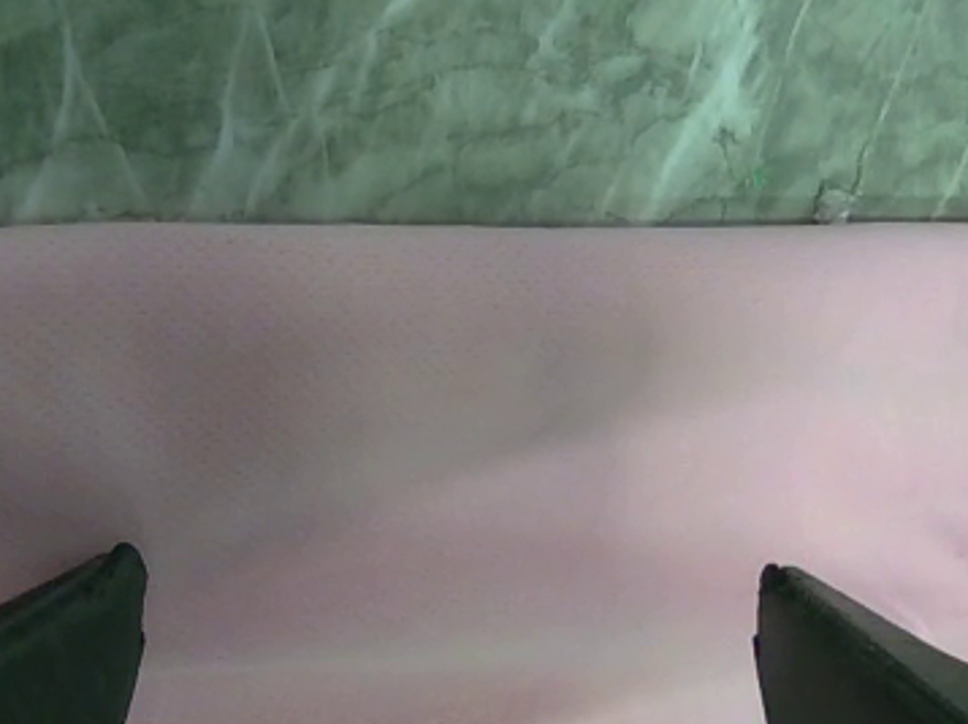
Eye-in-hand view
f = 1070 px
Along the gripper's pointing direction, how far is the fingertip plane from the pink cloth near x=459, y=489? 30 mm.
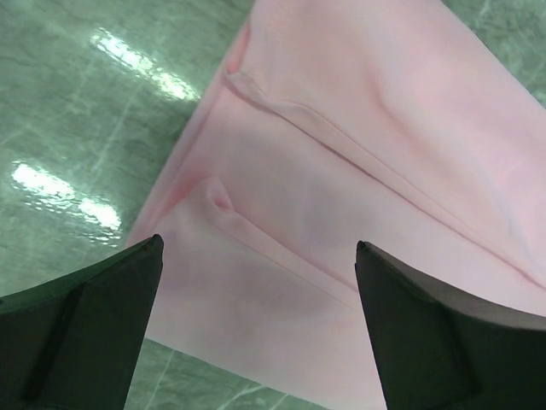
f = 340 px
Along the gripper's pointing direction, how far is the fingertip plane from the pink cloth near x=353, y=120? 90 mm.
